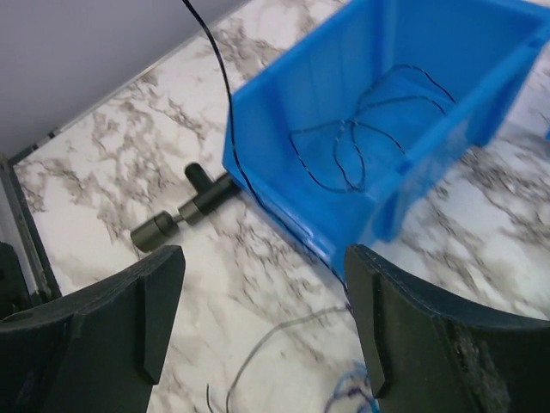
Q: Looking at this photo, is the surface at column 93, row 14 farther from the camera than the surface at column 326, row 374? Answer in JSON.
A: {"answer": true}
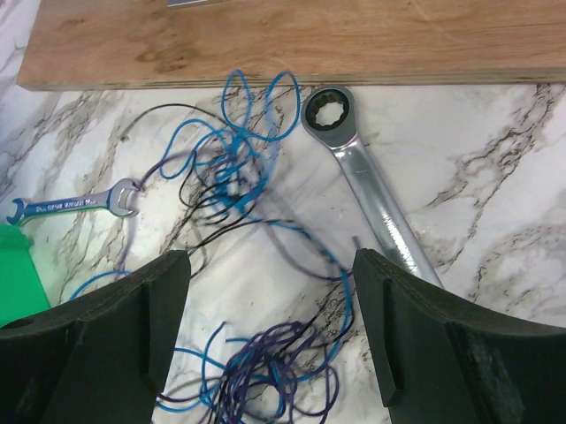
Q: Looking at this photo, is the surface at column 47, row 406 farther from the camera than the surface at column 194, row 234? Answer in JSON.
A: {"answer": false}
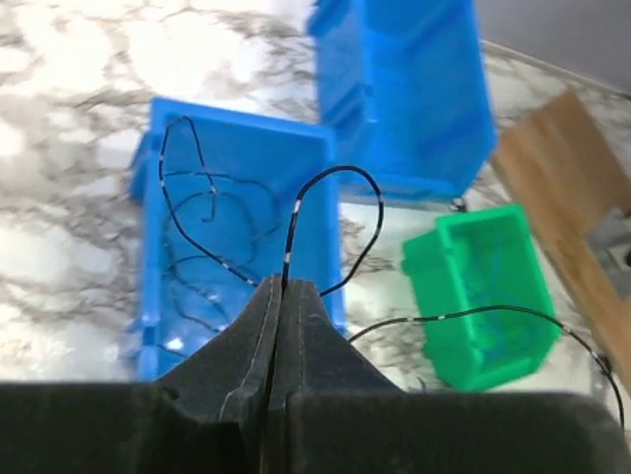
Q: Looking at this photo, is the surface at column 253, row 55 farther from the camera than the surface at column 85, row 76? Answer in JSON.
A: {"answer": true}
